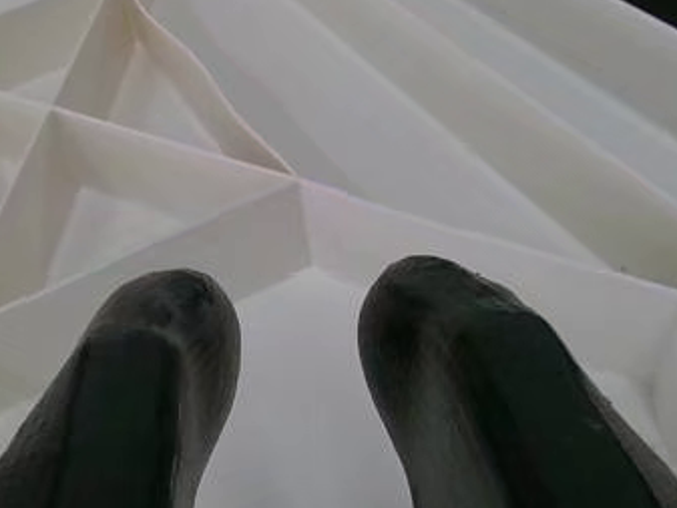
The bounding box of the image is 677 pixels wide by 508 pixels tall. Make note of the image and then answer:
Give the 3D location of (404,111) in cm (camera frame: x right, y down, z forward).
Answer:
(1.9, -4.1, 24.1)

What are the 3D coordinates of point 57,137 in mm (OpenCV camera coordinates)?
(-77, -32, 218)

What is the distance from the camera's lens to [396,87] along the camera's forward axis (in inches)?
9.74

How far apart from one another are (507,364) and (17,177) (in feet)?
0.529

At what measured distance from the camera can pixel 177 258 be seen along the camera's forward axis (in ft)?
0.596

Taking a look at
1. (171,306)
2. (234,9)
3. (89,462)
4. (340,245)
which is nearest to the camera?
(89,462)

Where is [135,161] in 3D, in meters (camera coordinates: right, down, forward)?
(-0.053, -0.024, 0.211)

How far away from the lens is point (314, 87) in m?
0.255

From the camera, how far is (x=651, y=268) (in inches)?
7.35

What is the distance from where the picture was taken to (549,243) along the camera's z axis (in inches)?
7.90

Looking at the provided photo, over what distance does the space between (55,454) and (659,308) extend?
124mm

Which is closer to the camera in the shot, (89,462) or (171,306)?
(89,462)

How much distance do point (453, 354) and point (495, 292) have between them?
0.56 inches

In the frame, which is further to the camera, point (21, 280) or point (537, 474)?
point (21, 280)

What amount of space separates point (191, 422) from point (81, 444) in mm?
15

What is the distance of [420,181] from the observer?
0.721 feet

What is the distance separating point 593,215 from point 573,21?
71mm

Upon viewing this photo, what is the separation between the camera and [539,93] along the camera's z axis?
234 mm

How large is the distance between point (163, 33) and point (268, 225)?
0.332ft

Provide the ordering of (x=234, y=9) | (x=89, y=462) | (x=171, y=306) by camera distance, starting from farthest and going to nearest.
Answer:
(x=234, y=9) > (x=171, y=306) > (x=89, y=462)

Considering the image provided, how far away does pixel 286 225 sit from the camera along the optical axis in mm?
189

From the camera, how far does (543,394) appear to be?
6.9cm

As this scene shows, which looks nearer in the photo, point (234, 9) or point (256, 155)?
point (256, 155)
